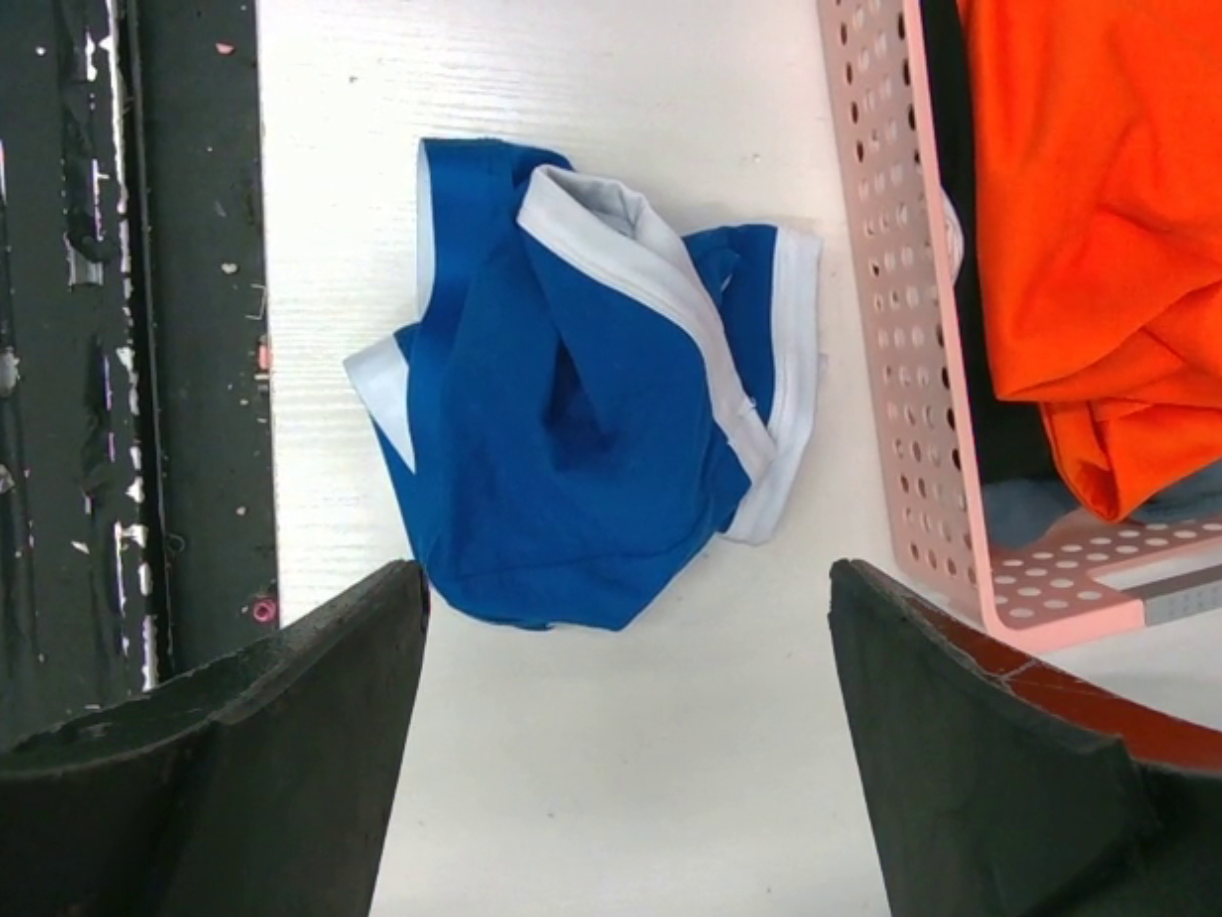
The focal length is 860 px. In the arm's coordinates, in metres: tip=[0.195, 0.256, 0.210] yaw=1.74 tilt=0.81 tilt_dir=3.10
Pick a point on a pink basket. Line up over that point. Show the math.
Pink basket: pixel (1103, 580)
Going straight down, the gripper lands at: (541, 490)
Offset right in the picture ~ 0.219 m
Offset up in the picture ~ -0.041 m
Picture right, in the arm's axes = (cos(yaw), sin(yaw)) = (cos(1.74), sin(1.74)) = (-0.168, 0.986)
Picture up, in the arm's axes = (-sin(yaw), cos(yaw)) = (-0.986, -0.168)
Move = offset right * picture right + offset up * picture up = 0.219 * (-0.168, 0.986) + (-0.041) * (-0.986, -0.168) = (0.004, 0.223) m
Target = tip + move = (0.195, 0.256) + (0.004, 0.223) = (0.199, 0.479) m
Length of the move = sqrt(0.004**2 + 0.223**2) = 0.223 m
Lined up to begin with (within 0.02 m)? 0.223 >= 0.02, so no
